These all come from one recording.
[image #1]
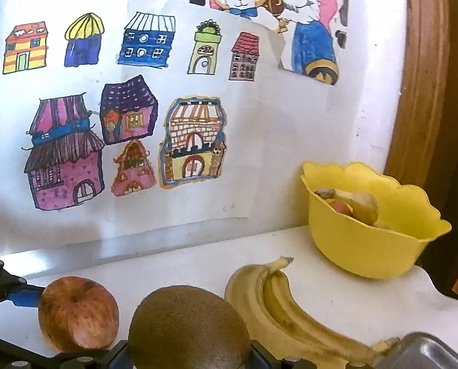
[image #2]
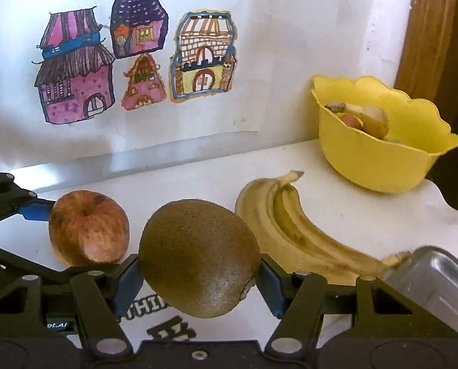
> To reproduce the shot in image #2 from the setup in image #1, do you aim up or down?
down
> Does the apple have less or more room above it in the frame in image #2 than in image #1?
less
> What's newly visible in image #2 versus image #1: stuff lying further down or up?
down
